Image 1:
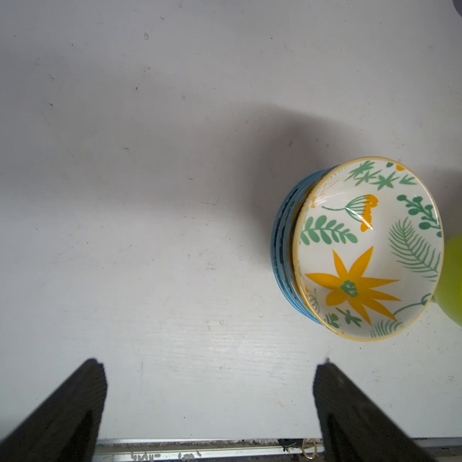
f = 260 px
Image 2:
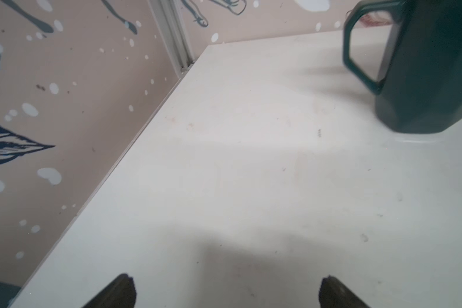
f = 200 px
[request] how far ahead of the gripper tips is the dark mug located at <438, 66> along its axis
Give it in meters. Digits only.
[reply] 0.093
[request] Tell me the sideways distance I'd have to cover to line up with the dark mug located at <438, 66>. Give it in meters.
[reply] right 0.148
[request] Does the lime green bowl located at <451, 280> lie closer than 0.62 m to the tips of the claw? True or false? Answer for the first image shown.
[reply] true
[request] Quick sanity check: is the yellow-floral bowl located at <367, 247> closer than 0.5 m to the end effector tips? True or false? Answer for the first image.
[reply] true
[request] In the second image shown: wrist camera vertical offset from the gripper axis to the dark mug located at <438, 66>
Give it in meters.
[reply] up 0.087
